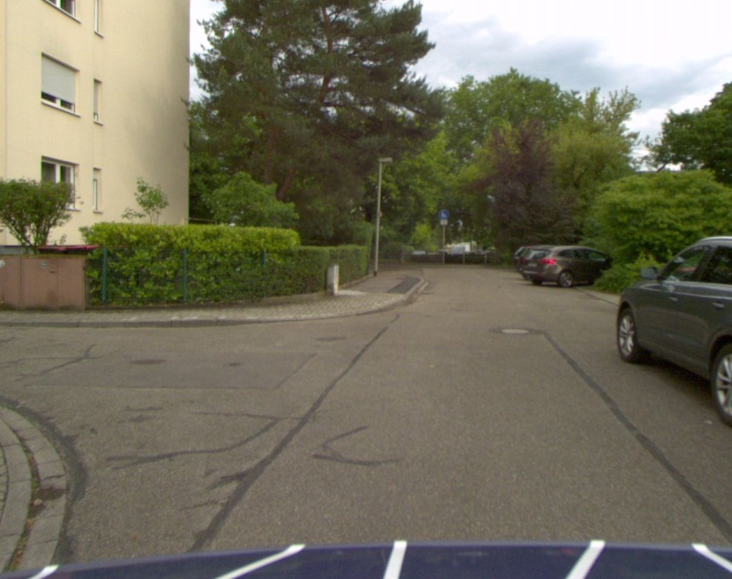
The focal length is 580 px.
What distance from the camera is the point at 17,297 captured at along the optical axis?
11.8m

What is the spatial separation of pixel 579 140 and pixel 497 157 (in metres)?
5.46

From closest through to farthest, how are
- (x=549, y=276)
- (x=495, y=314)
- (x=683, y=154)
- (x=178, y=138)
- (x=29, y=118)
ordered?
(x=495, y=314), (x=29, y=118), (x=549, y=276), (x=178, y=138), (x=683, y=154)

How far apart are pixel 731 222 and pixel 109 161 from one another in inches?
788

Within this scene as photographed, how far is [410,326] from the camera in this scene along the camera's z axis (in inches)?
449

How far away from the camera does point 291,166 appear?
19.9m

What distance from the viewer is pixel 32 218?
12.2m

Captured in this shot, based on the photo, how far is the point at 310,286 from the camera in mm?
14072

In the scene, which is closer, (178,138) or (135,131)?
(135,131)

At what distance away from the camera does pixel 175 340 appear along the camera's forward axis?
33.7 ft

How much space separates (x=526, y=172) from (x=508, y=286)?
14742mm

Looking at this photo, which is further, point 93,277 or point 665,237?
point 665,237

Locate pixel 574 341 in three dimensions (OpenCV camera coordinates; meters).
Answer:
(3.50, 0.85, 9.57)

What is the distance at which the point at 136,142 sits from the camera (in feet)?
68.7

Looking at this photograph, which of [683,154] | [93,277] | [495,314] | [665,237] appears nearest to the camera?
[93,277]

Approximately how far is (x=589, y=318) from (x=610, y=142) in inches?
1034

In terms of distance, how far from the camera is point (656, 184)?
19.5 meters

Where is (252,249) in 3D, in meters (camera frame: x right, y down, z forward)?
(-2.39, -0.89, 12.81)

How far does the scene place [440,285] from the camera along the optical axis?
2246cm

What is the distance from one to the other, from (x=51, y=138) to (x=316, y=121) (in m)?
8.47

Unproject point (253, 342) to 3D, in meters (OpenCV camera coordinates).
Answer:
(-1.76, 0.82, 9.61)

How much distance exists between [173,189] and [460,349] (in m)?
18.4
